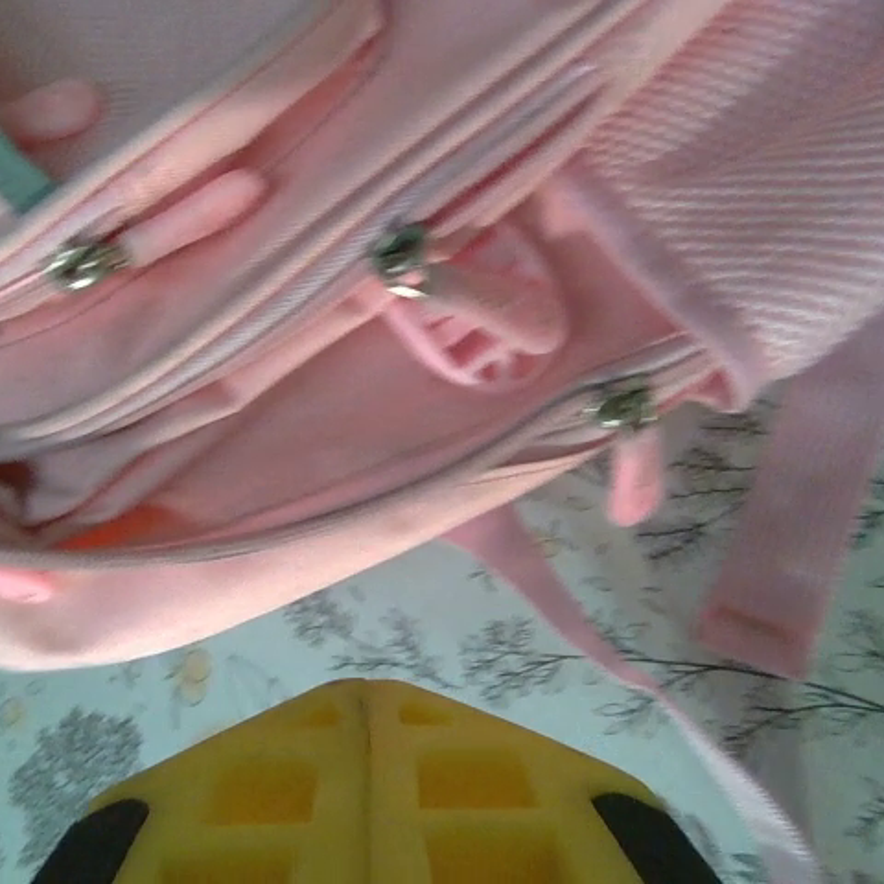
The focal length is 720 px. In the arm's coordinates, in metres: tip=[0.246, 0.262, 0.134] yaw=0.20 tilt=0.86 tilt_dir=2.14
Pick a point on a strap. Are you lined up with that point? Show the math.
Strap: pixel (814, 498)
Going straight down, the gripper lands at: (532, 705)
Gap right in the image ≈ 0.077 m
Gap up in the image ≈ 0.050 m
Image right, in the arm's axes = (cos(yaw), sin(yaw)) = (cos(0.20), sin(0.20)) = (0.980, 0.199)
Image up, in the arm's axes = (-sin(yaw), cos(yaw)) = (-0.199, 0.980)
Move = gap right × image right + gap up × image up = 0.077 × (0.980, 0.199) + 0.050 × (-0.199, 0.980) = (0.066, 0.064) m
Target = tip + move = (0.246, 0.262) + (0.066, 0.064) = (0.312, 0.326) m
Distance to move = √(0.066² + 0.064²) = 0.092 m
Lined up (within 0.02 m)? 0.092 ≥ 0.02, so no
